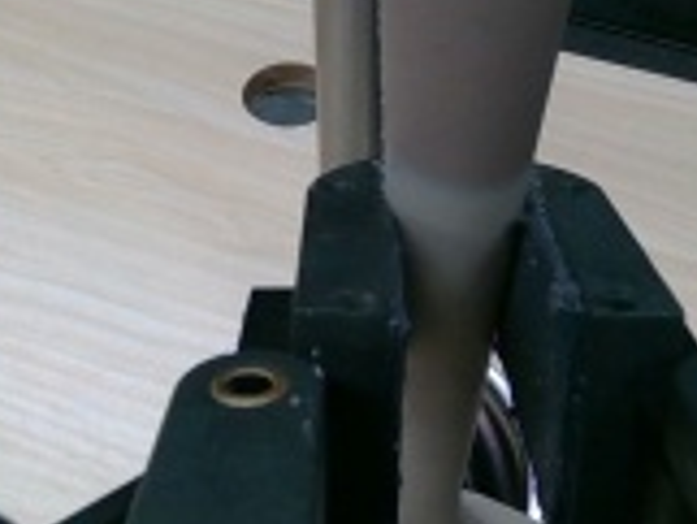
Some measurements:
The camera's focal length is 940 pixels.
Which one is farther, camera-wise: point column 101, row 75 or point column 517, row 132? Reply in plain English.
Of point column 101, row 75 and point column 517, row 132, the one with the larger depth is point column 101, row 75.

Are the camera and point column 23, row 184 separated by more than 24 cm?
yes

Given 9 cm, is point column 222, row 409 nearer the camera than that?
yes

